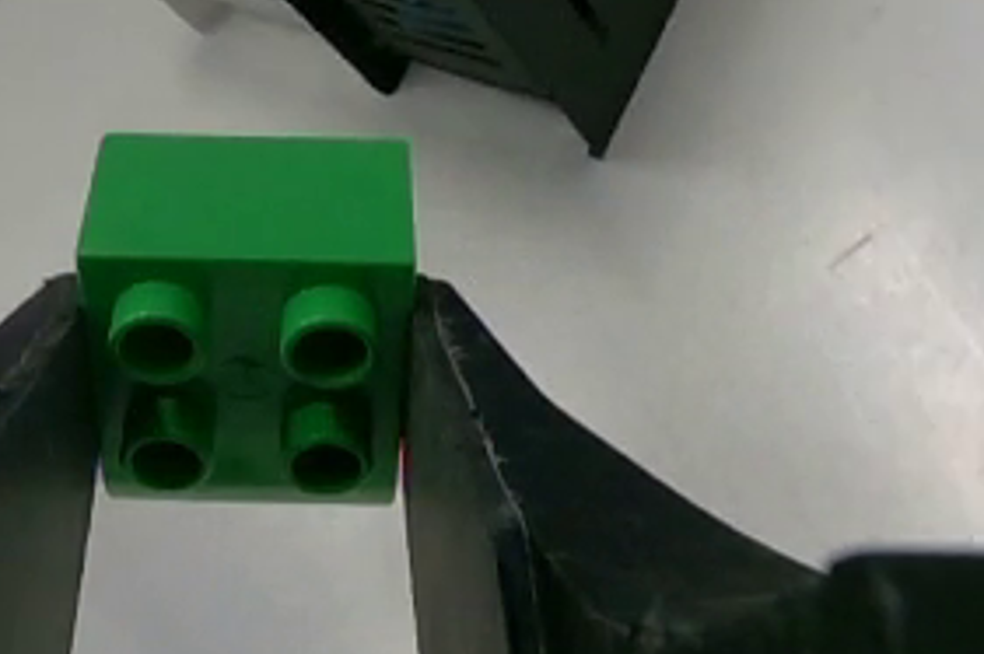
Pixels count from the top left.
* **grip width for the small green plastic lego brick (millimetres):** 31
